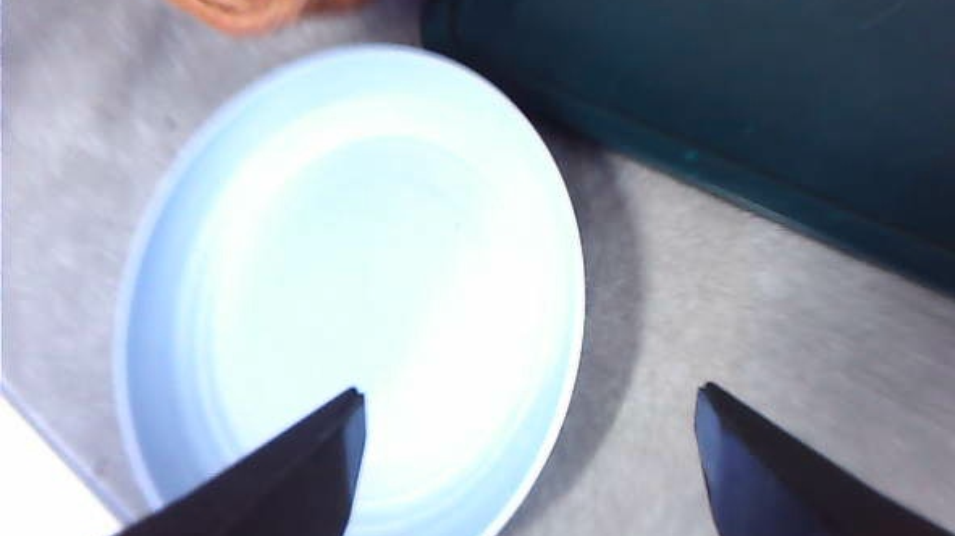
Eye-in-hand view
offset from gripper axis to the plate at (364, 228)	6.7 cm to the left / 3.2 cm down
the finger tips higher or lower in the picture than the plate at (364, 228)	lower
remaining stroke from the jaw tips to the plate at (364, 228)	17.0 cm
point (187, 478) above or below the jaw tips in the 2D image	below
